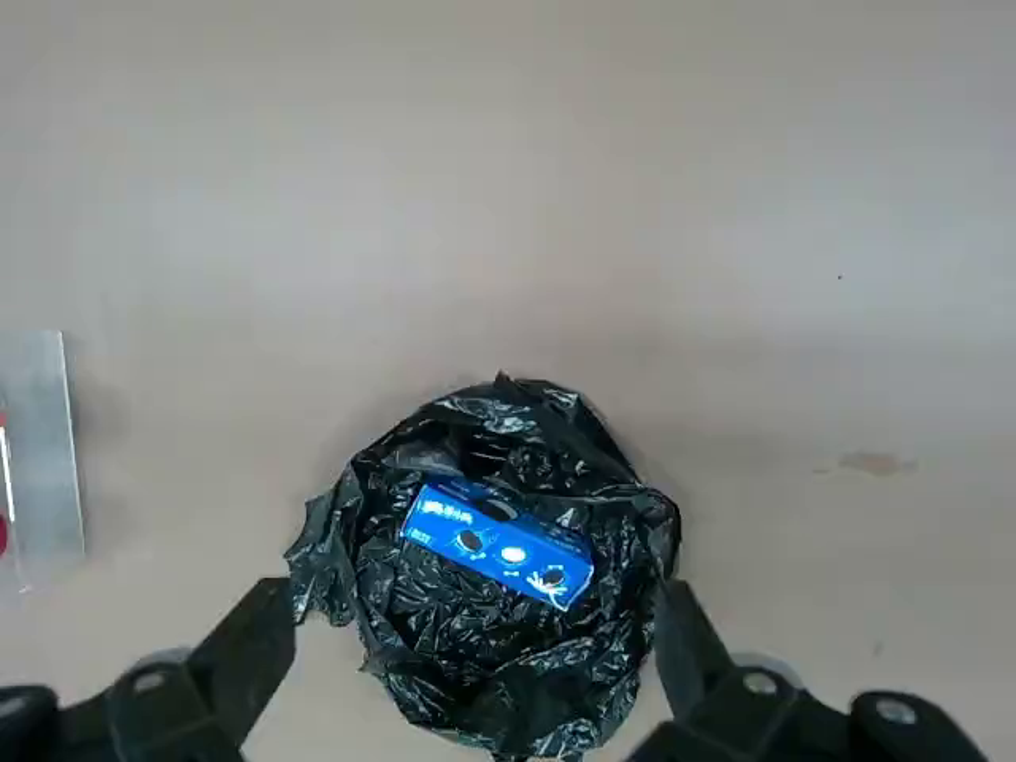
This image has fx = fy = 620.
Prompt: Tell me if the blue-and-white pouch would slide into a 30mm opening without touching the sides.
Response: No.

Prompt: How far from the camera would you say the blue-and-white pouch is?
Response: About 563mm from the camera.

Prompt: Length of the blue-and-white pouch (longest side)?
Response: Probably 177mm.

